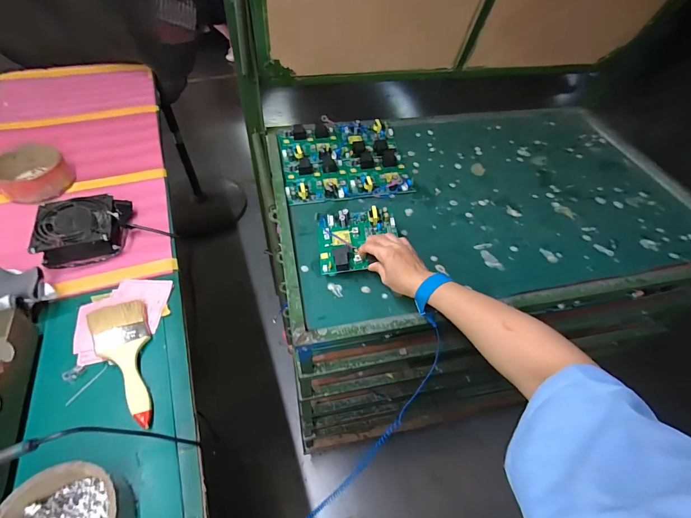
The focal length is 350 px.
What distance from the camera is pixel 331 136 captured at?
78.3 cm

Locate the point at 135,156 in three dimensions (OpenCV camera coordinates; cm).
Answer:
(-57.2, -28.0, 94.1)

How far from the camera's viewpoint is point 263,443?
1.131 m

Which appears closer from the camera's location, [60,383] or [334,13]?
[60,383]

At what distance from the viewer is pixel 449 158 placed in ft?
2.513

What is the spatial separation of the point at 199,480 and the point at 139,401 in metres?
0.133

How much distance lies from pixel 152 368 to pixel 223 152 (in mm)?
1675

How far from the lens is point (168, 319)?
0.555 m

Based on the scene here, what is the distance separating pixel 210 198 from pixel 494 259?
1.413m

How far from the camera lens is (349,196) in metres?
0.677

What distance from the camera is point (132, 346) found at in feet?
1.668

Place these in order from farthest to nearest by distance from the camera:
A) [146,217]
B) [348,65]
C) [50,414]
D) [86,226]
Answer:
[348,65], [146,217], [86,226], [50,414]

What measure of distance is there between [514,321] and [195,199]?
1569 mm

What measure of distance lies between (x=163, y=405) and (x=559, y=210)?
761mm

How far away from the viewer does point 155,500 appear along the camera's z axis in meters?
0.408

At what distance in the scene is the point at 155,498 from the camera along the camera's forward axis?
0.409 meters

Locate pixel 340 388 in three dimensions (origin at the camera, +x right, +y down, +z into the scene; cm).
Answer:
(-1.0, 25.1, 66.9)

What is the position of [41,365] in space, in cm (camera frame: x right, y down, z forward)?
(-43.7, 15.3, 49.7)

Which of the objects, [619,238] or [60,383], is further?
[619,238]

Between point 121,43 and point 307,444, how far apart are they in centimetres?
133.6

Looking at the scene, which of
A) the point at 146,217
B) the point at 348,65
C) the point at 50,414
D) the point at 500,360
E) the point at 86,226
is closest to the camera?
the point at 500,360

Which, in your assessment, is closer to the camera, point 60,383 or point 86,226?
point 60,383

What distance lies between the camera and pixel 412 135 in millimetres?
801
